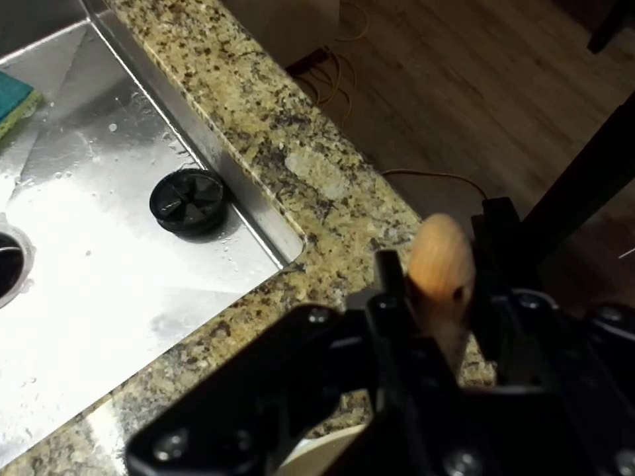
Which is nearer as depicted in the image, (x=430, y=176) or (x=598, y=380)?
(x=598, y=380)

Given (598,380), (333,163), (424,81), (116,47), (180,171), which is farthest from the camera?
(424,81)

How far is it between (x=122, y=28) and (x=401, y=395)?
21.73 inches

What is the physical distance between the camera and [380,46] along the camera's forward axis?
1.59 metres

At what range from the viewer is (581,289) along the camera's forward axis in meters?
1.25

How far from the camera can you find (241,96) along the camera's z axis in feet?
1.50

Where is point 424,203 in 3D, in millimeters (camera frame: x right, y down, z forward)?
(306, -99, 1371)

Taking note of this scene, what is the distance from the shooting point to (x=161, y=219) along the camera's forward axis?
1.814 ft

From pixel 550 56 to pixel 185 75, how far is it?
147.0 cm

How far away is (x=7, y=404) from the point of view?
51.2 cm

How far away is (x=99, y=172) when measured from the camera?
61.2 cm

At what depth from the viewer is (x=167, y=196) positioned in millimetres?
568

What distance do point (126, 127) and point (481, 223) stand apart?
3.204 feet

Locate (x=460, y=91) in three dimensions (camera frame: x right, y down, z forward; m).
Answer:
(0.454, -0.464, 1.512)

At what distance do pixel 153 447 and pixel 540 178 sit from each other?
4.864 feet

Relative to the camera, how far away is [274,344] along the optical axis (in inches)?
4.33

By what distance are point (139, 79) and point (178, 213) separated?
21.7cm

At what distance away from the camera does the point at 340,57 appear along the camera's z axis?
157.5 centimetres

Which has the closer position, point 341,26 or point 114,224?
point 114,224

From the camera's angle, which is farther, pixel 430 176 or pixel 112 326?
pixel 430 176

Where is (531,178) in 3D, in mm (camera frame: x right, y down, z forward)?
(627, -176, 1386)

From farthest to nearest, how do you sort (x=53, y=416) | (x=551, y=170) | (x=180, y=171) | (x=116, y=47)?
(x=551, y=170)
(x=116, y=47)
(x=180, y=171)
(x=53, y=416)

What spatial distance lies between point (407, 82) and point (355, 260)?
1275 mm
